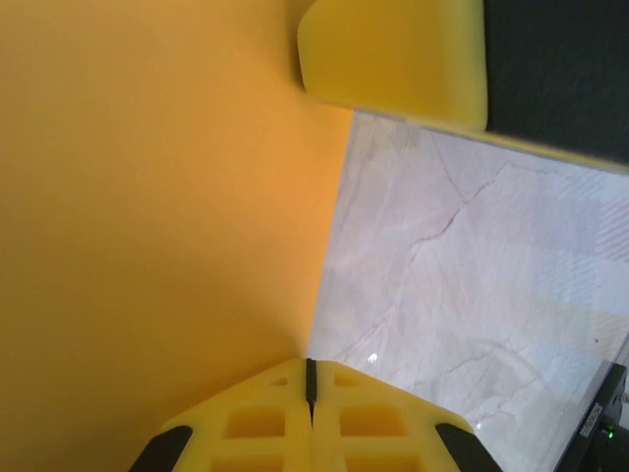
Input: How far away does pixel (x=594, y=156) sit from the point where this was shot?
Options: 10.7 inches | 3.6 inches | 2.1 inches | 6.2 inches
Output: 2.1 inches
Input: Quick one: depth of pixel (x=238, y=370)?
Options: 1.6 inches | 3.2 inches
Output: 3.2 inches
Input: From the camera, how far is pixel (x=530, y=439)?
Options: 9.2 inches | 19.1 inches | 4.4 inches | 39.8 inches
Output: 9.2 inches
